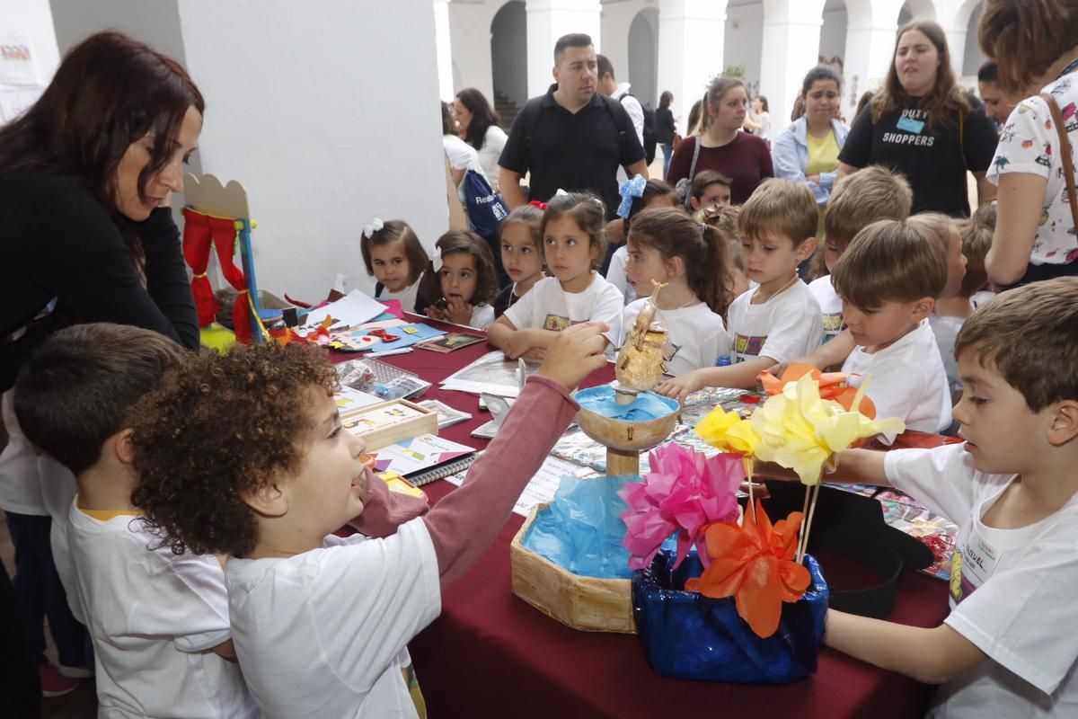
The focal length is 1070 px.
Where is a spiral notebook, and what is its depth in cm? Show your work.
Pixel: (424, 458)
Edges: (374, 460), (475, 455)
Span in pixels = √((475 - 374)² + (460 - 455)²) = 101 px
True span ≈ 18.3 cm
Distance = focal length · true span / span in pixels = 1070 · 18.3 / 101 = 193.9 cm
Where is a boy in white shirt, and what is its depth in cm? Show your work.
Pixel: (775, 291)
Edges: (737, 386), (801, 183)
Span in pixels = √((801 - 737)² + (386 - 183)²) = 213 px
True span ≈ 50.2 cm
Distance = focal length · true span / span in pixels = 1070 · 50.2 / 213 = 252.2 cm
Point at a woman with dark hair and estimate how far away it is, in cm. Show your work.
Pixel: (925, 126)
Edges: (899, 29), (947, 212)
Span in pixels = √((947 - 899)² + (212 - 29)²) = 189 px
True span ≈ 57.3 cm
Distance = focal length · true span / span in pixels = 1070 · 57.3 / 189 = 324.4 cm
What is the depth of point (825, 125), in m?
4.313
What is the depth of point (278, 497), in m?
1.285
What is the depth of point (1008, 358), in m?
1.368
